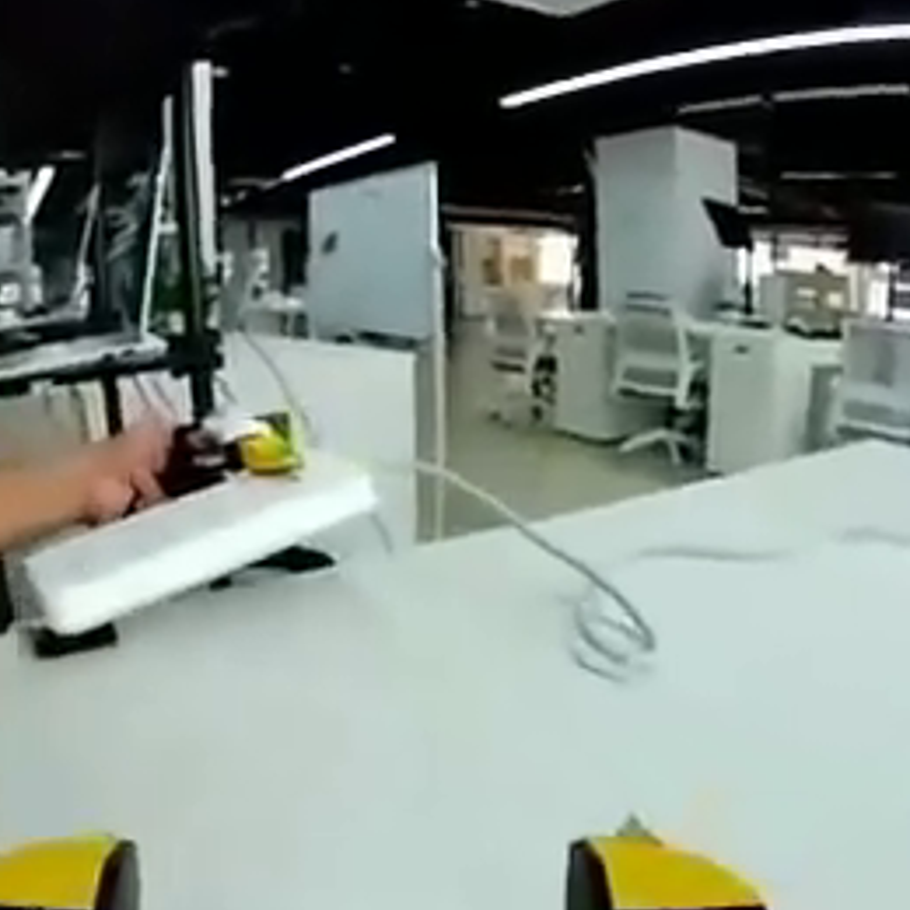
Before I go further, how long is the white power strip? Answer in m. Just the number. -> 0.231
